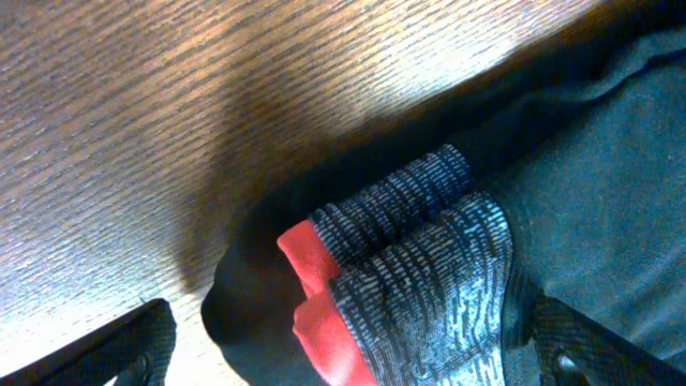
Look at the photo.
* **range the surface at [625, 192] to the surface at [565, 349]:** 43 mm
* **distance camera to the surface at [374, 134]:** 93 mm
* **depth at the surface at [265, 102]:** 86 mm
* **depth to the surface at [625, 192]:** 87 mm
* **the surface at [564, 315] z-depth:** 77 mm
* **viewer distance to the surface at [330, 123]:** 90 mm
